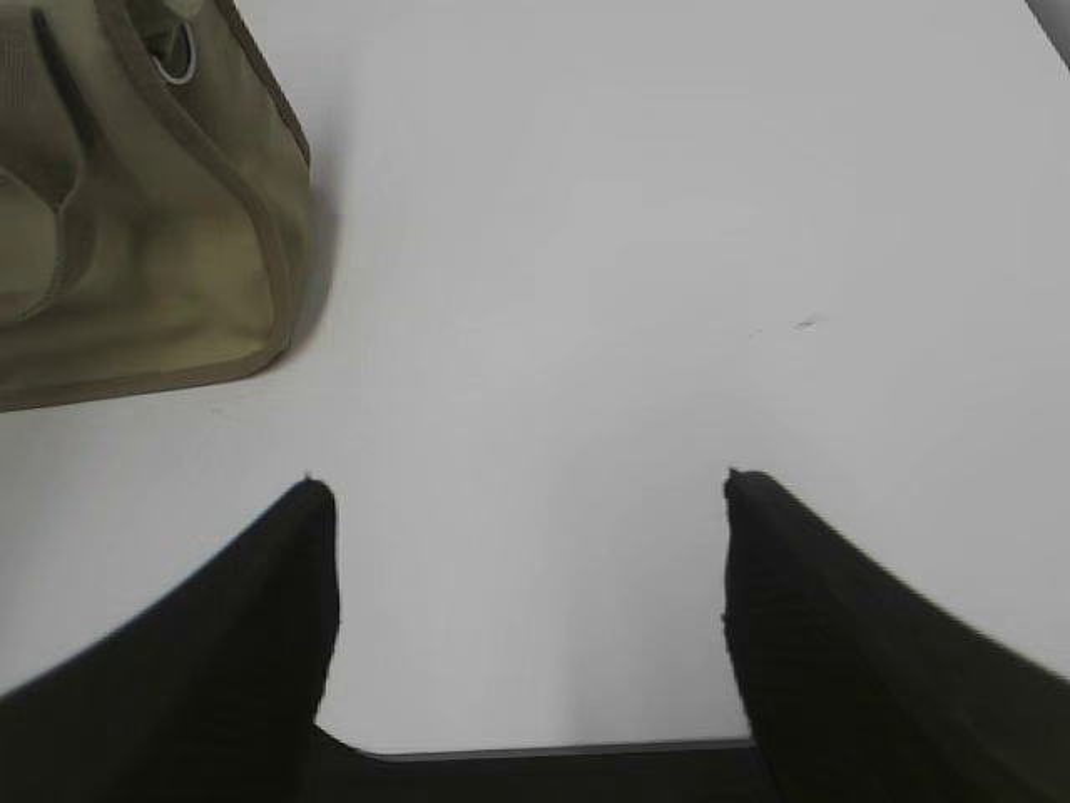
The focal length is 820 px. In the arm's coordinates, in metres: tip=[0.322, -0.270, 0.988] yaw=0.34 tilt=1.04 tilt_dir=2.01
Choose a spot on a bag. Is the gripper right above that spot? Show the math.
Bag: at (157, 196)
Going straight down, the gripper lands at: (621, 780)
Offset right in the image: about -0.178 m
Offset up in the image: about 0.221 m
Image right, in the arm's axes = (cos(yaw), sin(yaw)) = (cos(0.34), sin(0.34)) = (0.943, 0.333)
Image up, in the arm's axes = (-sin(yaw), cos(yaw)) = (-0.333, 0.943)
Move = offset right * image right + offset up * image up = -0.178 * (0.943, 0.333) + 0.221 * (-0.333, 0.943) = (-0.241, 0.149) m
New position = tip + move = (0.322, -0.270) + (-0.241, 0.149) = (0.081, -0.121) m
Distance to move = sqrt((-0.241)^2 + 0.149^2) = 0.283 m
Lined up (within 0.02 m)? 0.283 >= 0.02, so no
